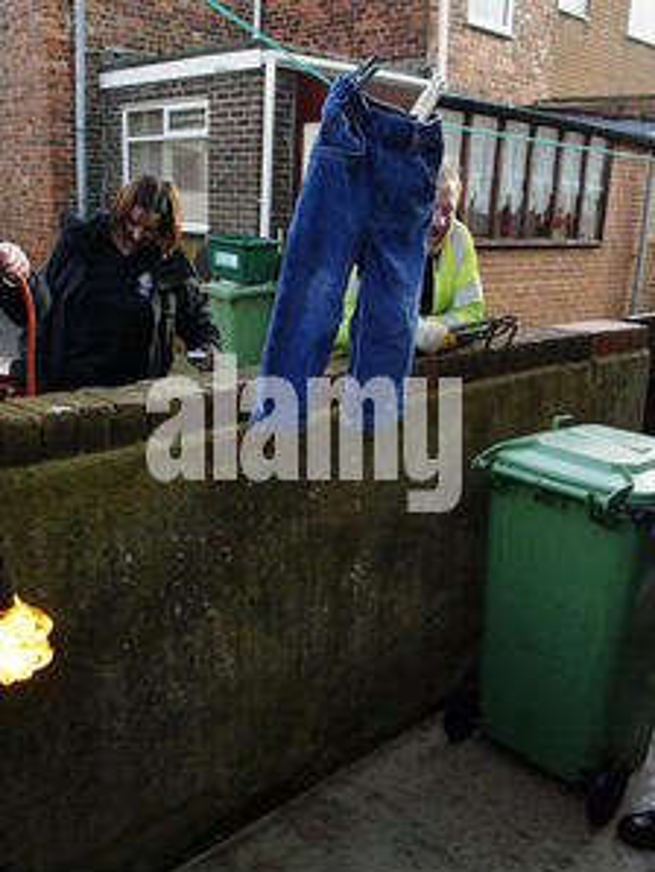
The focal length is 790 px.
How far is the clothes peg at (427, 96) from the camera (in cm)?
236.3
